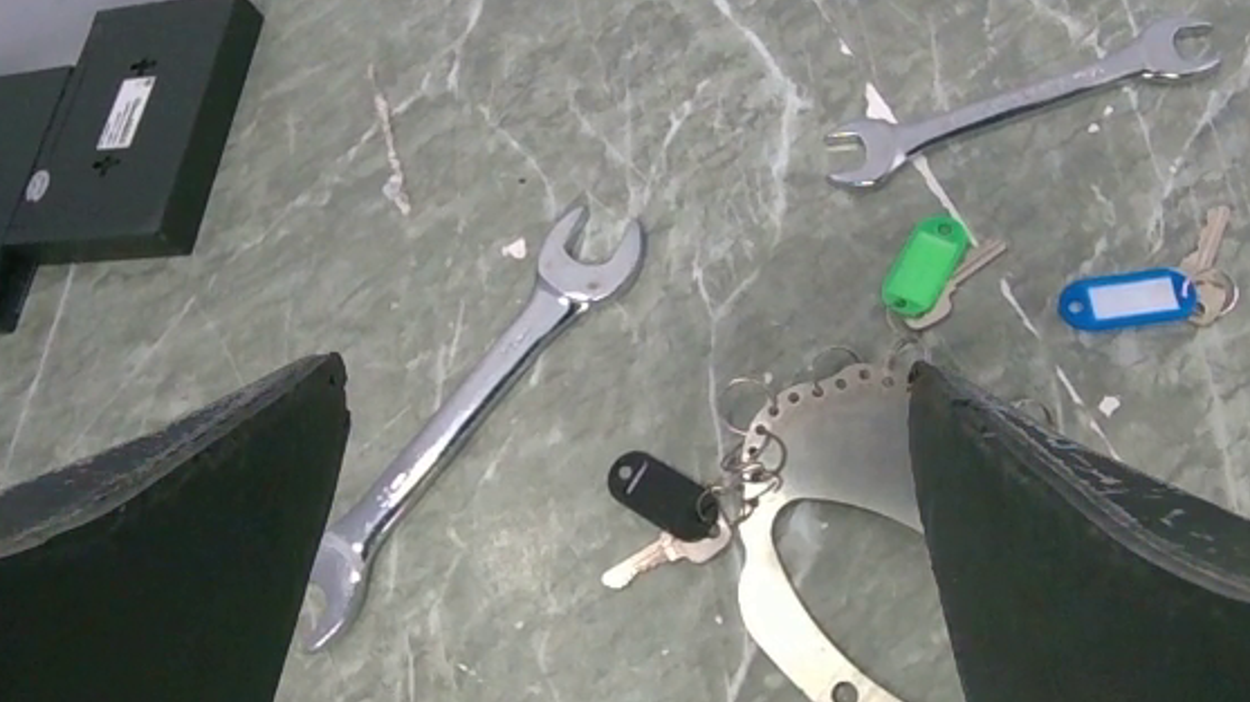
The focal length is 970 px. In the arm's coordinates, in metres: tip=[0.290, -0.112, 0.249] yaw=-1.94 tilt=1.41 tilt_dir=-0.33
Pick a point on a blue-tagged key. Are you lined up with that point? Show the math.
Blue-tagged key: at (1118, 301)
Going straight down, the gripper lands at: (797, 625)
Error right in the picture ~ 0.130 m
Error up in the picture ~ 0.113 m
Picture right, in the arm's axes = (cos(yaw), sin(yaw)) = (cos(-1.94), sin(-1.94)) = (-0.361, -0.933)
Picture up, in the arm's axes = (-sin(yaw), cos(yaw)) = (0.933, -0.361)
Move = error right * picture right + error up * picture up = 0.130 * (-0.361, -0.933) + 0.113 * (0.933, -0.361) = (0.058, -0.162) m
Goal = tip + move = (0.290, -0.112) + (0.058, -0.162) = (0.348, -0.274) m
Distance to move = sqrt(0.058**2 + (-0.162)**2) = 0.172 m
Lined up (within 0.02 m)? 0.172 >= 0.02, so no
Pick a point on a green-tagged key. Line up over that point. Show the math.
Green-tagged key: at (941, 241)
Going straight down, the gripper lands at: (797, 625)
Error right in the picture ~ 0.068 m
Error up in the picture ~ 0.148 m
Picture right, in the arm's axes = (cos(yaw), sin(yaw)) = (cos(-1.94), sin(-1.94)) = (-0.361, -0.933)
Picture up, in the arm's axes = (-sin(yaw), cos(yaw)) = (0.933, -0.361)
Move = error right * picture right + error up * picture up = 0.068 * (-0.361, -0.933) + 0.148 * (0.933, -0.361) = (0.114, -0.117) m
Goal = tip + move = (0.290, -0.112) + (0.114, -0.117) = (0.404, -0.229) m
Distance to move = sqrt(0.114**2 + (-0.117)**2) = 0.163 m
Lined up before moving (within 0.02 m)? 0.163 >= 0.02, so no
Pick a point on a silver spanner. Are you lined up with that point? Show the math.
Silver spanner: at (577, 285)
Going straight down, the gripper lands at: (797, 625)
Error right in the picture ~ -0.088 m
Error up in the picture ~ 0.143 m
Picture right, in the arm's axes = (cos(yaw), sin(yaw)) = (cos(-1.94), sin(-1.94)) = (-0.361, -0.933)
Picture up, in the arm's axes = (-sin(yaw), cos(yaw)) = (0.933, -0.361)
Move = error right * picture right + error up * picture up = -0.088 * (-0.361, -0.933) + 0.143 * (0.933, -0.361) = (0.165, 0.030) m
Goal = tip + move = (0.290, -0.112) + (0.165, 0.030) = (0.455, -0.082) m
Distance to move = sqrt(0.165**2 + 0.030**2) = 0.168 m
Lined up (within 0.02 m)? 0.168 >= 0.02, so no
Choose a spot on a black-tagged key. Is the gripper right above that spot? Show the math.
Black-tagged key: at (649, 487)
Going straight down, the gripper lands at: (797, 625)
Error right in the picture ~ -0.055 m
Error up in the picture ~ 0.053 m
Picture right, in the arm's axes = (cos(yaw), sin(yaw)) = (cos(-1.94), sin(-1.94)) = (-0.361, -0.933)
Picture up, in the arm's axes = (-sin(yaw), cos(yaw)) = (0.933, -0.361)
Move = error right * picture right + error up * picture up = -0.055 * (-0.361, -0.933) + 0.053 * (0.933, -0.361) = (0.069, 0.032) m
Goal = tip + move = (0.290, -0.112) + (0.069, 0.032) = (0.359, -0.080) m
Distance to move = sqrt(0.069**2 + 0.032**2) = 0.076 m
Lined up (within 0.02 m)? 0.076 >= 0.02, so no
